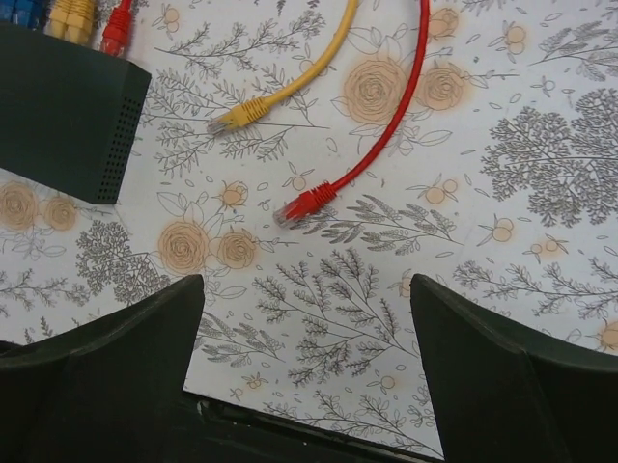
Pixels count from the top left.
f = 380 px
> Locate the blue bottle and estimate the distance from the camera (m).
Can't see any blue bottle.
> is there a loose red plug here
Yes.
> Give a pixel on the switch, and its distance along the optical axis in m.
(x=58, y=106), 0.256 meters
